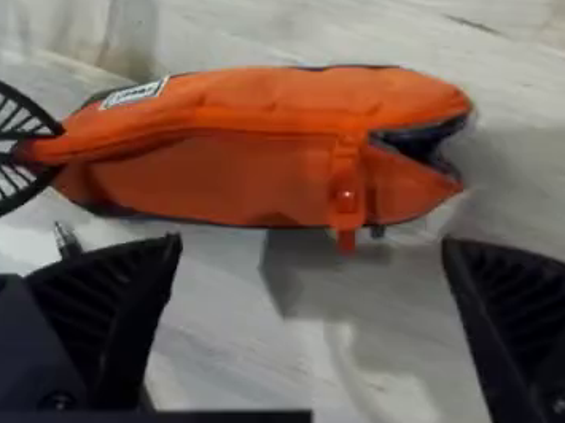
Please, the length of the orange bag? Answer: Around 19.7cm, longest side.
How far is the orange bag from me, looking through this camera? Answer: I'd say 26.1cm.
